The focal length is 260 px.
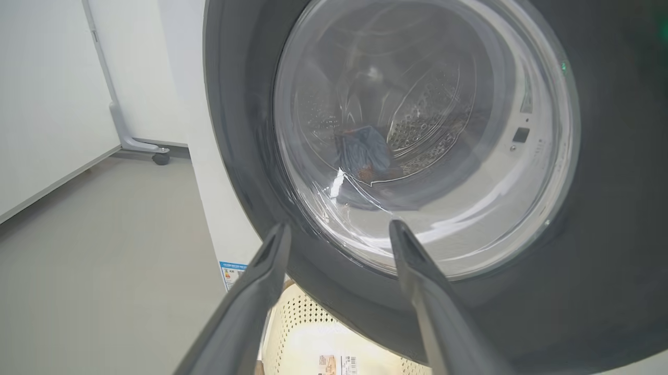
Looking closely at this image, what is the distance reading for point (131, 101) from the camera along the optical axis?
96.4cm

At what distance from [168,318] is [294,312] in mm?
244

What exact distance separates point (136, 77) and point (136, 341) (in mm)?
932

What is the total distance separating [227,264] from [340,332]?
0.919ft

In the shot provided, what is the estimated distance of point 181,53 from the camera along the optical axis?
293 millimetres

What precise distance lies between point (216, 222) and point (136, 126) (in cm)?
87.2

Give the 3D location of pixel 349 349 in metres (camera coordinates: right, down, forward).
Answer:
(0.030, 0.316, 0.536)

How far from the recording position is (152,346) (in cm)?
44.5

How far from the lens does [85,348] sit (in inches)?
16.00

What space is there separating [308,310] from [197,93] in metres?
0.45

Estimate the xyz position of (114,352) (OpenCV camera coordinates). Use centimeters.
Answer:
(-37.7, 26.1, 41.7)

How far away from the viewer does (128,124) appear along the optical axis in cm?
101.6

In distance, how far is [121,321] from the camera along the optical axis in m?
0.46

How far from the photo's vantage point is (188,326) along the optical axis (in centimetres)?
49.2

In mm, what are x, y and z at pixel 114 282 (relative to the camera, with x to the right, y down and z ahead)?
(-449, 168, 503)

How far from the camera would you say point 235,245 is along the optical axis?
19.46 inches

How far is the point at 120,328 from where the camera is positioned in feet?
1.47

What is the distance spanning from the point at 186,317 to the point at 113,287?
15.8 cm
